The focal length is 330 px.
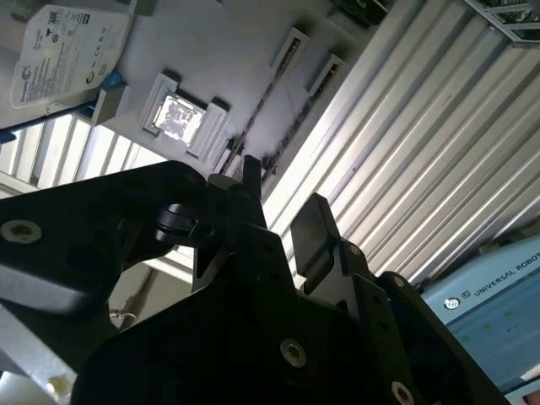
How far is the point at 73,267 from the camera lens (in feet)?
0.211

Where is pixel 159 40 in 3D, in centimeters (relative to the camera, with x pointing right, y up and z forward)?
(-9.0, 13.2, 27.0)

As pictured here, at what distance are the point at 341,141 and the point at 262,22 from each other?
12.3 centimetres

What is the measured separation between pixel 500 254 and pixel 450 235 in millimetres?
49

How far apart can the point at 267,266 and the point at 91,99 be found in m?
0.252

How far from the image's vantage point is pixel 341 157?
1.054 feet

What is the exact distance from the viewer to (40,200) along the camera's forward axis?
7.4 centimetres

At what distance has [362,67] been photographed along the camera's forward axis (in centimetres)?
28.3

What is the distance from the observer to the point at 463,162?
320mm

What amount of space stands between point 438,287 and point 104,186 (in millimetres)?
369

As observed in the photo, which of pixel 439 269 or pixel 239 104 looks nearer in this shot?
pixel 239 104

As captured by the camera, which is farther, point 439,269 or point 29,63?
point 439,269

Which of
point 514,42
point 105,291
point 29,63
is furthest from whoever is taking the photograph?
point 514,42

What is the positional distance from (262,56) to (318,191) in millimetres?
138

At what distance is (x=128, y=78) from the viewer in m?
0.285

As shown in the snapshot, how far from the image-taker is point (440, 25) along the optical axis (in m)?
0.267

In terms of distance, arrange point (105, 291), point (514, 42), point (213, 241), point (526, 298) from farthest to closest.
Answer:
point (526, 298)
point (514, 42)
point (213, 241)
point (105, 291)

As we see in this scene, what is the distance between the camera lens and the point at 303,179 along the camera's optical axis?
1.093 ft

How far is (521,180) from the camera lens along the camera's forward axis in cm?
32.7

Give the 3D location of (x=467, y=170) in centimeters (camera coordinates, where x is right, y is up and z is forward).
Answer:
(19.3, 3.1, 32.3)

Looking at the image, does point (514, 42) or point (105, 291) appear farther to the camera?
point (514, 42)

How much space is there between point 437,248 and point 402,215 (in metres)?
0.062

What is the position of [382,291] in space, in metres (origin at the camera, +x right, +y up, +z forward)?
(0.033, -0.026, 0.096)
